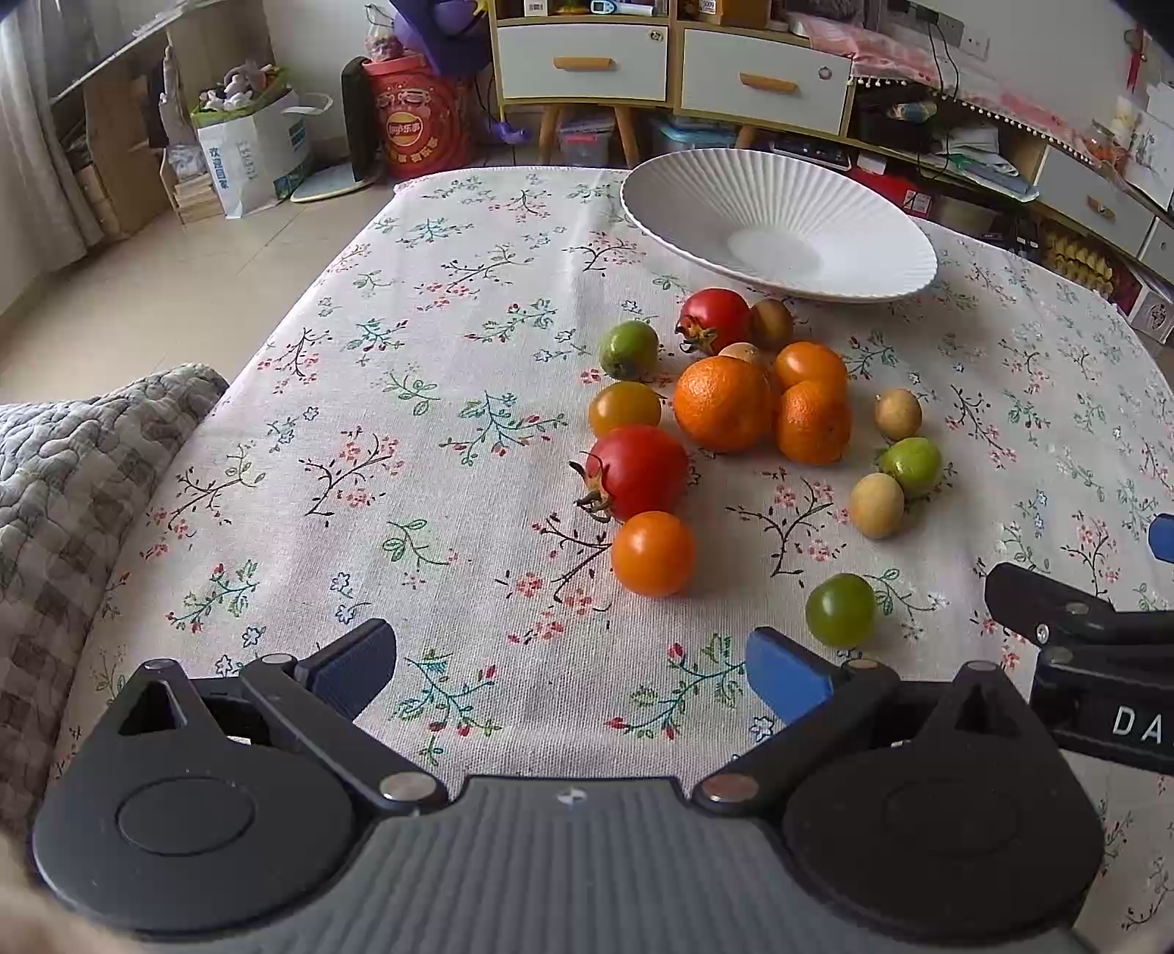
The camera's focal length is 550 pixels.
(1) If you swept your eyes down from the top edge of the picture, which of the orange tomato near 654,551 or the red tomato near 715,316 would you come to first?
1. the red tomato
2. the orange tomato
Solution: 1. the red tomato
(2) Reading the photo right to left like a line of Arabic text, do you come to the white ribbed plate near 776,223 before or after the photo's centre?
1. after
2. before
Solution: 2. before
